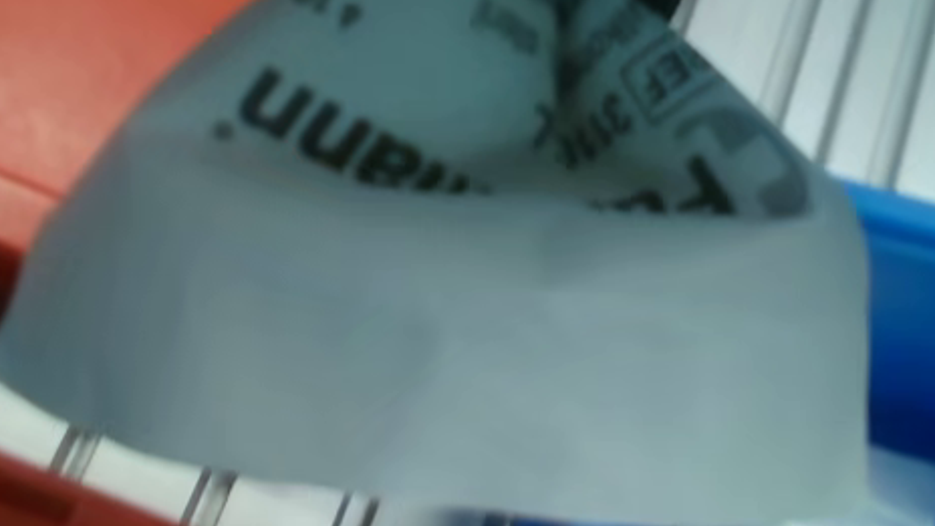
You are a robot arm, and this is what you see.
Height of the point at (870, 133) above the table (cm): 0.0
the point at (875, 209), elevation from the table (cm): 12.7
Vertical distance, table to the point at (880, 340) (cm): 6.4
